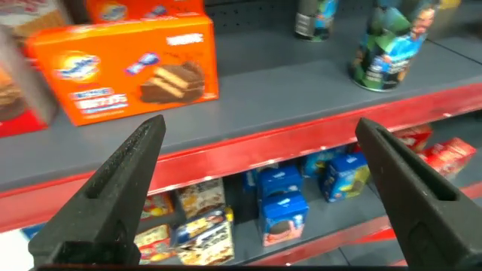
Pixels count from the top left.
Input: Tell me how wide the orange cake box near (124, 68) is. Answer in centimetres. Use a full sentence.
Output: The physical width of the orange cake box near (124, 68) comes out to 10.2cm.
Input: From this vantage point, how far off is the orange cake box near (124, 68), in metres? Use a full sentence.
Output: Measured from the camera, the orange cake box near (124, 68) is 0.261m away.
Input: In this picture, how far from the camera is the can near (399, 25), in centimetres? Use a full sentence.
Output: The distance from the camera to the can near (399, 25) is 28.3cm.
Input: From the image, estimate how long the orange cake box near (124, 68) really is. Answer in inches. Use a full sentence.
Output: Judging from the image, the orange cake box near (124, 68) is about 6.7in long.
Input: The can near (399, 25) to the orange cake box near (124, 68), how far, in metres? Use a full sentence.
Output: The straight-line distance between the can near (399, 25) and the orange cake box near (124, 68) is 0.314m.
